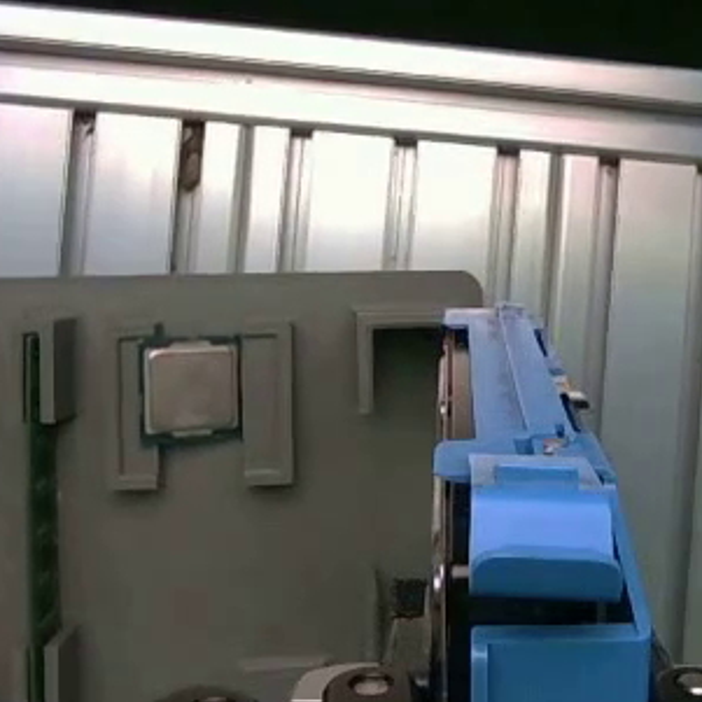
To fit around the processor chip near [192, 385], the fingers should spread 3 cm.
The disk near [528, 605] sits 11 cm from the camera.
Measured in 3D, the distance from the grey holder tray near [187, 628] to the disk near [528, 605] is 27 cm.
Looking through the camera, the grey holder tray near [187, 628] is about 33 cm away.
